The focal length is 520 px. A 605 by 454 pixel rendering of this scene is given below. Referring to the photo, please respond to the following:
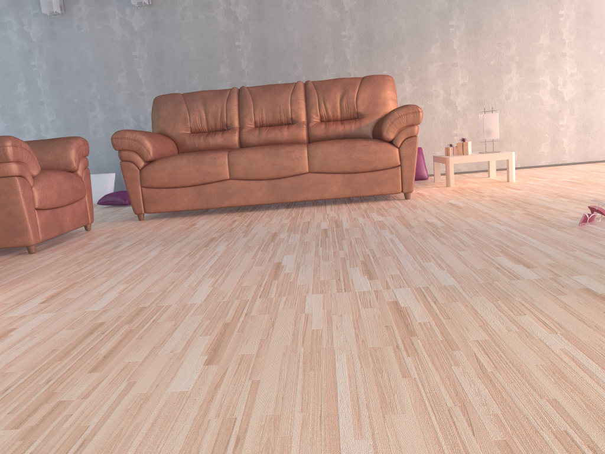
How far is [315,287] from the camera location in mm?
1703

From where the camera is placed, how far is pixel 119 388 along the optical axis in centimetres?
109

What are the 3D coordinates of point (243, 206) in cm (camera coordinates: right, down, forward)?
(-47, -16, 413)

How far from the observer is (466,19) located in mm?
5101

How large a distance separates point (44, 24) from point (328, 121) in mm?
3167

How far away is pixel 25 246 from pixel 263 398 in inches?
102

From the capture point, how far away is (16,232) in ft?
8.97

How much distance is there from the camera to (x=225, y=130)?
4316 mm

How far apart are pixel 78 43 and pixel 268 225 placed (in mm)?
3526

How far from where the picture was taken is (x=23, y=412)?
40.1 inches

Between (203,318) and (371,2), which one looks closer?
(203,318)

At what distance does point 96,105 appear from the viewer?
5.37 m

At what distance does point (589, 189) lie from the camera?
135 inches

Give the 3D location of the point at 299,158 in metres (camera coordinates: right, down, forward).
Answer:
(-0.02, -0.47, 3.64)

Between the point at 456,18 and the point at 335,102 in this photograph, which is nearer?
the point at 335,102

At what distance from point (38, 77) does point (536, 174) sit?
493 cm

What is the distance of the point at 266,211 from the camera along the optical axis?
3687 millimetres

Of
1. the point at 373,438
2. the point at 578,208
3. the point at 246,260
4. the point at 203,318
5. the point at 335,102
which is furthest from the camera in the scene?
the point at 335,102

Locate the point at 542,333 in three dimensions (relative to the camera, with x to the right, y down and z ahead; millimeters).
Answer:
(541, 240, 1181)

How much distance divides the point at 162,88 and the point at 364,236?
3.62 meters

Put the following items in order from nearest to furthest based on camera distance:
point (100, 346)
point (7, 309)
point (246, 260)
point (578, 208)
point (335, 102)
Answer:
1. point (100, 346)
2. point (7, 309)
3. point (246, 260)
4. point (578, 208)
5. point (335, 102)

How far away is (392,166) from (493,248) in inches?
66.5

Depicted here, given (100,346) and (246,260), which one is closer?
(100,346)
